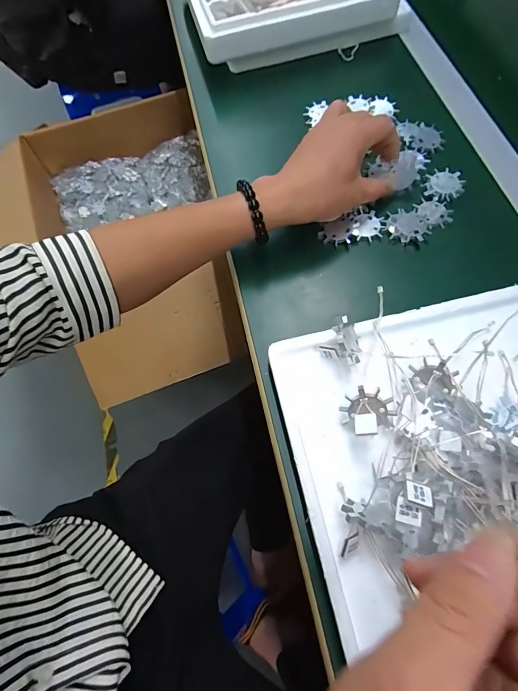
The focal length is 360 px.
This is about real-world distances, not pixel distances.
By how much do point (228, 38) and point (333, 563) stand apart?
1.839 feet

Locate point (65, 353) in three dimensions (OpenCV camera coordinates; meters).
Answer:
(-0.509, 0.020, 0.944)

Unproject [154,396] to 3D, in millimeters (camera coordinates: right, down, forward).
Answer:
(-311, 150, 1067)

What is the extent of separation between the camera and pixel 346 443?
0.921 feet

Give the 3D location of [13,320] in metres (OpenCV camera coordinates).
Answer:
(-0.182, -0.019, 0.266)

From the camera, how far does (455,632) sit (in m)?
0.114

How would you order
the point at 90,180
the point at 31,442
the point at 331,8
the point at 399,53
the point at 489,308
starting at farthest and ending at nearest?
the point at 31,442 → the point at 90,180 → the point at 399,53 → the point at 331,8 → the point at 489,308

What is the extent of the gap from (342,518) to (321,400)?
0.087m

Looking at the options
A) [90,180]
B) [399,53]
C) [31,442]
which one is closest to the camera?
[399,53]

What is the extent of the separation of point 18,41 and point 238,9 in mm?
788

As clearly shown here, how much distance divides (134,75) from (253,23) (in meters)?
0.726

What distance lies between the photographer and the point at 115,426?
3.430ft

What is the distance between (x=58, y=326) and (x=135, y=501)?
11.71 inches

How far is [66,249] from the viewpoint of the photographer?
12.49 inches

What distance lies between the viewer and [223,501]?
0.515m

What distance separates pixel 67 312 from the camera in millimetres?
301

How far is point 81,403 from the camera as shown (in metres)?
1.007

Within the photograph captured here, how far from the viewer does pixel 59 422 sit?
3.260 ft

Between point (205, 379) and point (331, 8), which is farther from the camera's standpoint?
point (205, 379)

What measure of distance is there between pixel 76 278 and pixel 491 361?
36.6cm

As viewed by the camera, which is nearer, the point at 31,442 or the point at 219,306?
the point at 219,306

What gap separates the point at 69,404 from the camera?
3.264 feet

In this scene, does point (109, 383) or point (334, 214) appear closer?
point (334, 214)
